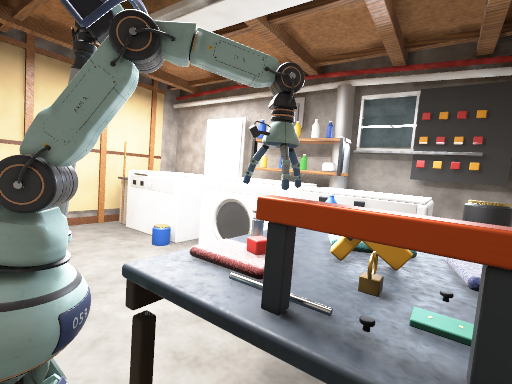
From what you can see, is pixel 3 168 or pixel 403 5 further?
pixel 403 5

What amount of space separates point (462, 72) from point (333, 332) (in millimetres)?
3851

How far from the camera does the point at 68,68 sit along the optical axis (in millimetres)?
4479

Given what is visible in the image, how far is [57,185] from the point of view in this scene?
22.03 inches

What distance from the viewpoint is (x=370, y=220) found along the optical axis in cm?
51.9

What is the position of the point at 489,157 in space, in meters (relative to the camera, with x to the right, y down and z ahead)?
(2.659, -0.393, 3.118)

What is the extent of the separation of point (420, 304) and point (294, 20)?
339.9 centimetres

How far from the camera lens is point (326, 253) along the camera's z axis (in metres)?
1.220

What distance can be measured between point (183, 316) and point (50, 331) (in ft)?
5.858

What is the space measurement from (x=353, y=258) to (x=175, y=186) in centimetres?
338.4

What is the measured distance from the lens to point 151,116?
226.69 inches

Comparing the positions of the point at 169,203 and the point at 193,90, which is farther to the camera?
the point at 193,90

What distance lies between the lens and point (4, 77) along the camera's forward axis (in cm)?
386.4

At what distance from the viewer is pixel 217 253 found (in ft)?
3.168

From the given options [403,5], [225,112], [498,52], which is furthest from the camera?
[225,112]

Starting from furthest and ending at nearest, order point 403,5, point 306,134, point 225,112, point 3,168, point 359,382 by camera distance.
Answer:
point 225,112 → point 306,134 → point 403,5 → point 3,168 → point 359,382

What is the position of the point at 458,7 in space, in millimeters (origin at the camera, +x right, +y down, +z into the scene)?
(2046, -1864, 2767)

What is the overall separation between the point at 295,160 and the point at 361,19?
3222mm

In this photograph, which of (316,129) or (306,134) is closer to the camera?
(316,129)

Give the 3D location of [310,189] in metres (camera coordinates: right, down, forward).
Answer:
(0.577, -0.026, 2.899)

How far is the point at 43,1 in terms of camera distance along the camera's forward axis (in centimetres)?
299.2

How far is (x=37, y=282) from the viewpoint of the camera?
561 millimetres

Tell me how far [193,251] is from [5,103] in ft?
15.278
